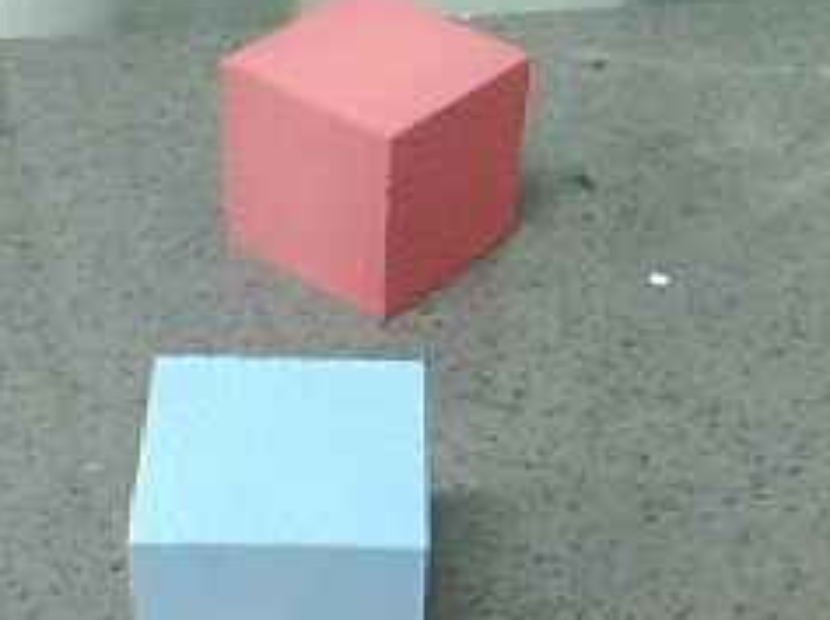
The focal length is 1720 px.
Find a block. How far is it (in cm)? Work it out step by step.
Location: (376, 120)
Endpoints: (225, 138), (518, 167)
Apparent size = √((518 - 225)² + (167 - 138)²) = 294 px
Physical size ≈ 8.4 cm
Distance from the camera = focal length · physical size / apparent size = 1720 · 8.4 / 294 = 49.1 cm
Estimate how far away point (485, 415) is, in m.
0.460
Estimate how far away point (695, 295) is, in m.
0.497
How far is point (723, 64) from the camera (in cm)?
59.0
